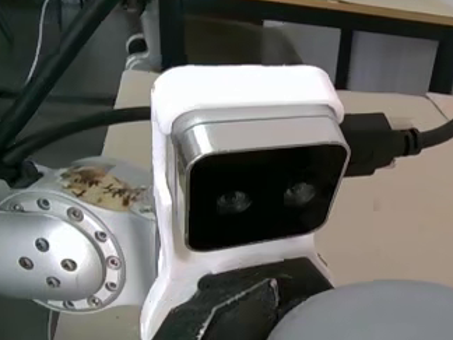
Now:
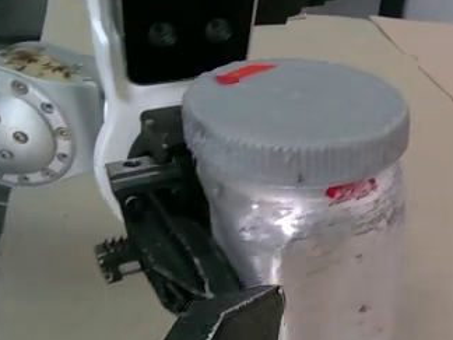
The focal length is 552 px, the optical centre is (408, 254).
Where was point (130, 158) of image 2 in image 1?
hidden
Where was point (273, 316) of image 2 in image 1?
on the gripper
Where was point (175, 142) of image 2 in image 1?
hidden
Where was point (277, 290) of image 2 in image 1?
on the gripper
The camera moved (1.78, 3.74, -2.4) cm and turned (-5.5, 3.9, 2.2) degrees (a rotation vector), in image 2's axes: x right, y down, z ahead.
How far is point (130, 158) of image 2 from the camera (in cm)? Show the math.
Match in image 1: hidden, so can't triangulate
Estimated depth: about 18.3 cm
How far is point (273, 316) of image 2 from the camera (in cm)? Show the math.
Match in image 1: it moves with the camera, so can't triangulate
Estimated depth: about 9.7 cm
